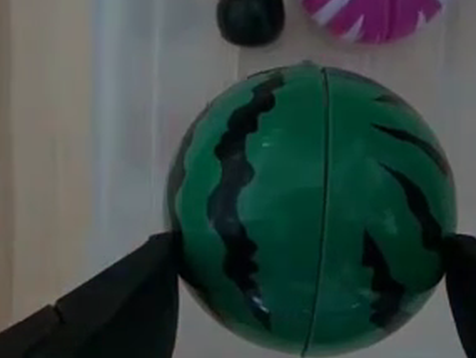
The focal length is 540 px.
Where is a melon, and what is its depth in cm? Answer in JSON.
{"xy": [309, 209], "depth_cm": 9.1}
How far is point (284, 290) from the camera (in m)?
0.09
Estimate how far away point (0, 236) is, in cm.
22.2
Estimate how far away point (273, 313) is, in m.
0.10
